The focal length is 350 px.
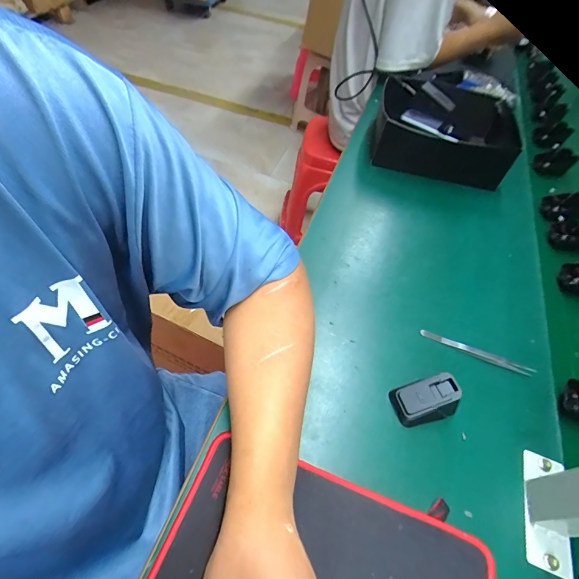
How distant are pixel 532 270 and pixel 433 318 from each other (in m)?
0.18

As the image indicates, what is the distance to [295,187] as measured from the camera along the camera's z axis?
124.4cm

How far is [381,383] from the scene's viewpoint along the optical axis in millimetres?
400

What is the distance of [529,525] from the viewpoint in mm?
324

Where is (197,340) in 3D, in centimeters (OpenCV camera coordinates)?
(-20.7, 11.4, 79.5)

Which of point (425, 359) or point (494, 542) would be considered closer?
point (494, 542)

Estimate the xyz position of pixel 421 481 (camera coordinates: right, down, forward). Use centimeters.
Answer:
(12.7, 18.4, 34.0)

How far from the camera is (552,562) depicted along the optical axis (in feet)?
1.00

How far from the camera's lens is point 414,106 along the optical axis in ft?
2.15

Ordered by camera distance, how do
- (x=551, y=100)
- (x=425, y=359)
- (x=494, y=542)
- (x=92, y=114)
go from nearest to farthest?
(x=92, y=114) → (x=494, y=542) → (x=425, y=359) → (x=551, y=100)

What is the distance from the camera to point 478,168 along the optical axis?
0.59m

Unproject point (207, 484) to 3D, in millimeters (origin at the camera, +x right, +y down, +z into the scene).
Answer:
(-75, 179, 325)

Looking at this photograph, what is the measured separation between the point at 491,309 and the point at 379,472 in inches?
10.40

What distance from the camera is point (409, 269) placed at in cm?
50.2

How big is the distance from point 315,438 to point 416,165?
0.50 meters

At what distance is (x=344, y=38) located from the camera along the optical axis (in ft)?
2.50

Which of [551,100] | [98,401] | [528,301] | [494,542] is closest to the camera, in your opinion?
[98,401]

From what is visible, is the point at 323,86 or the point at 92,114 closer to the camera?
the point at 92,114

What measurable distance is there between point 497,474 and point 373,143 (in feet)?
1.83

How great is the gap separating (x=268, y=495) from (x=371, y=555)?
4.34 inches

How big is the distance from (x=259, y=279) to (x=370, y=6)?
65.5 centimetres

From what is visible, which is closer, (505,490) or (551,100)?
(505,490)

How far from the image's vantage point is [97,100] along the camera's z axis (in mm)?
203
